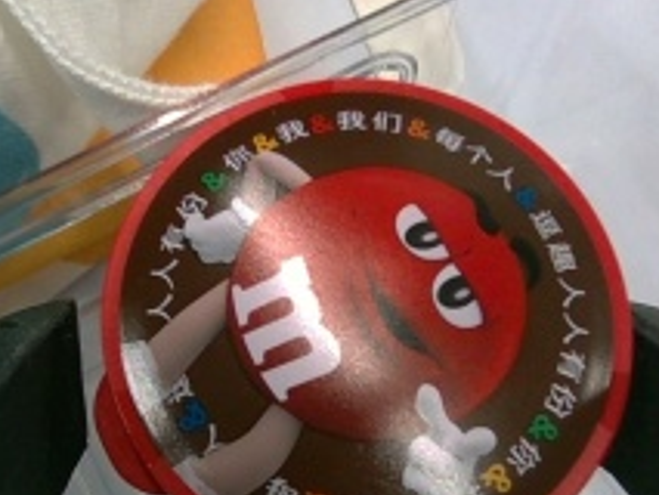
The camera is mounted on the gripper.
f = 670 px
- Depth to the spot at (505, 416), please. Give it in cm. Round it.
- 8 cm
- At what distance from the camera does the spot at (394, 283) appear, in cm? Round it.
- 9 cm
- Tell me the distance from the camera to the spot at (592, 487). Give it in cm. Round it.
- 15 cm
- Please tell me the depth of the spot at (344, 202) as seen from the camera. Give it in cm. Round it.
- 9 cm
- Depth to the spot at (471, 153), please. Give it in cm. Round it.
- 9 cm
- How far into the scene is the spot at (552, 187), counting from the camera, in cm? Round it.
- 9 cm
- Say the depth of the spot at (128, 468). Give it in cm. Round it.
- 8 cm
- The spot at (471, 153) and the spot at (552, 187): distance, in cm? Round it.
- 1 cm
